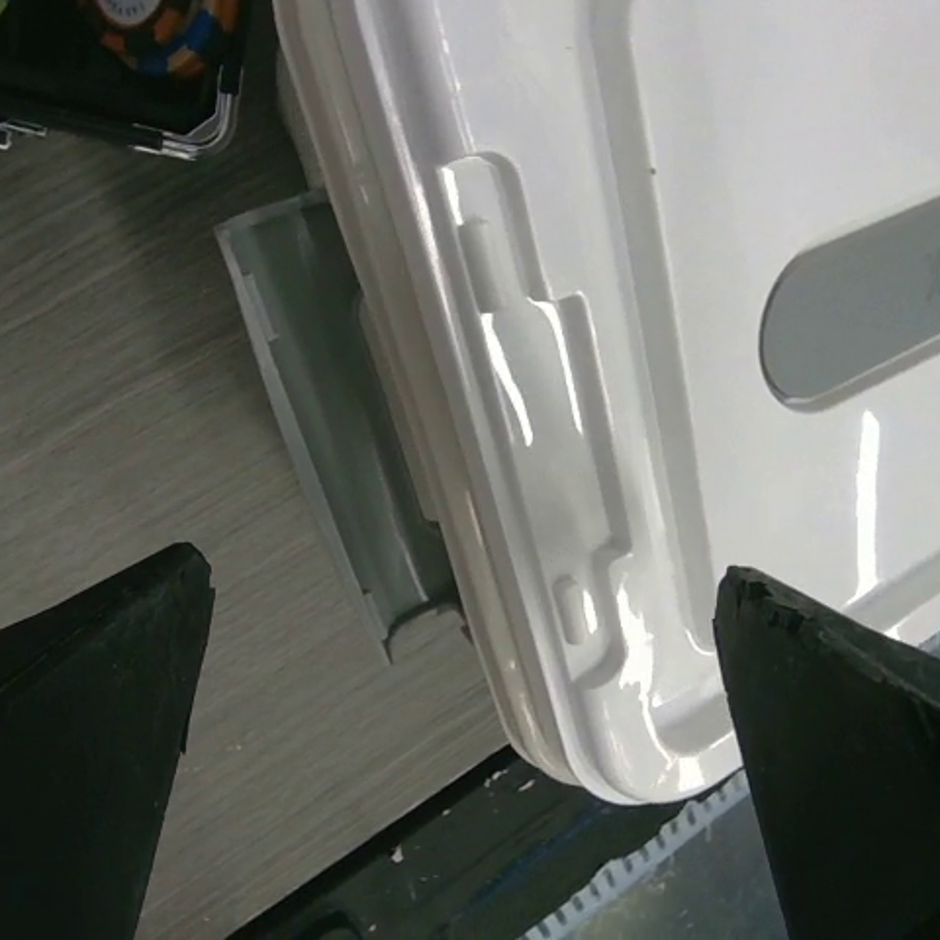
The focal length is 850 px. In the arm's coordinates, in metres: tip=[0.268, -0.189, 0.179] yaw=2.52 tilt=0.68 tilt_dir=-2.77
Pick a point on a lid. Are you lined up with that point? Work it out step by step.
Lid: at (856, 265)
Spot straight below the gripper: (382, 498)
Gap right in the picture ≈ 0.099 m
Gap up in the picture ≈ 0.050 m
Picture right, in the arm's axes = (cos(yaw), sin(yaw)) = (cos(2.52), sin(2.52)) = (-0.813, 0.582)
Picture up, in the arm's axes = (-sin(yaw), cos(yaw)) = (-0.582, -0.813)
Move = gap right × picture right + gap up × picture up = 0.099 × (-0.813, 0.582) + 0.050 × (-0.582, -0.813) = (-0.110, 0.017) m
Target = tip + move = (0.268, -0.189) + (-0.110, 0.017) = (0.158, -0.172) m
Distance to move = √((-0.110)² + 0.017²) = 0.111 m
Lined up (within 0.02 m)? 0.111 ≥ 0.02, so no
